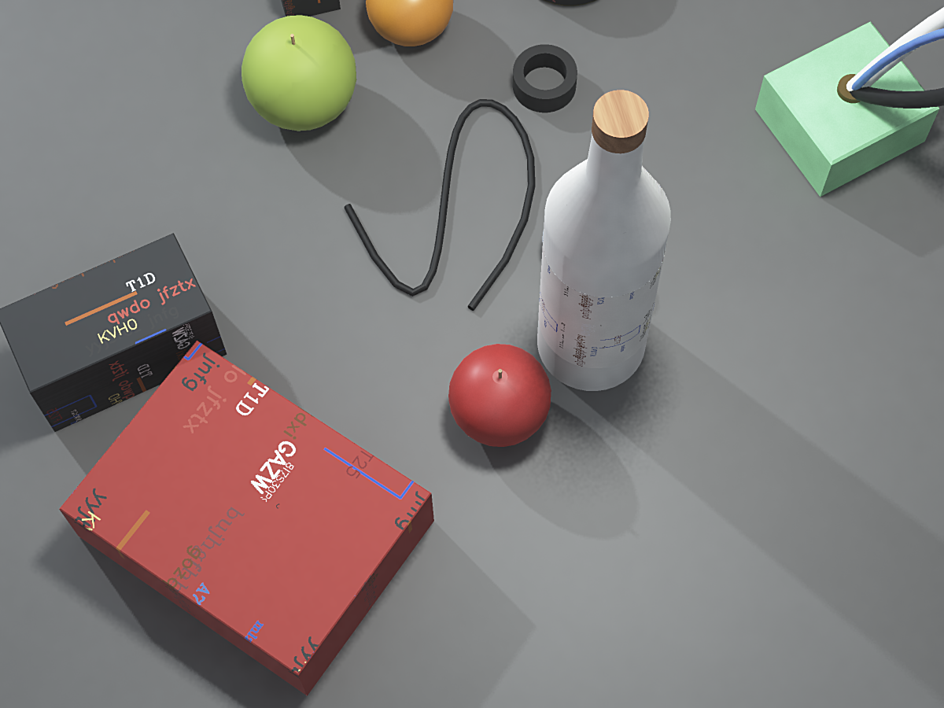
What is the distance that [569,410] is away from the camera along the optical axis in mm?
1191

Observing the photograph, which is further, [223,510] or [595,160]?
[223,510]

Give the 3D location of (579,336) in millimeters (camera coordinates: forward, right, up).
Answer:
(1118, 69, 11)

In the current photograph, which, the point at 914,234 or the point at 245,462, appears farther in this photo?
the point at 914,234

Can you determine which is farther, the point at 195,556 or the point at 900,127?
the point at 900,127

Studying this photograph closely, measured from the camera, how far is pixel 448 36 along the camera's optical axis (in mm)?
1315

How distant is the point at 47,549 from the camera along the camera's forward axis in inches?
45.46

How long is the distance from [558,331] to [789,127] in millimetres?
254

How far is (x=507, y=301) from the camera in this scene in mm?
1225

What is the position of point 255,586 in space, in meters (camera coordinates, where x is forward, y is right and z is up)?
(1.083, -0.136, -0.146)

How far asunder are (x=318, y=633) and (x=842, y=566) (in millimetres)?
349

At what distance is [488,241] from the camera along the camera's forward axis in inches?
48.99

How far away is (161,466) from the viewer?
1.12m

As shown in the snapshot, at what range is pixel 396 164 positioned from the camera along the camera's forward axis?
1.27 metres

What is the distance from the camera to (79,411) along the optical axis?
3.865ft

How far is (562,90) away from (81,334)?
39.4cm

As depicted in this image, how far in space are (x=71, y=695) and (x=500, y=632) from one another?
0.28m
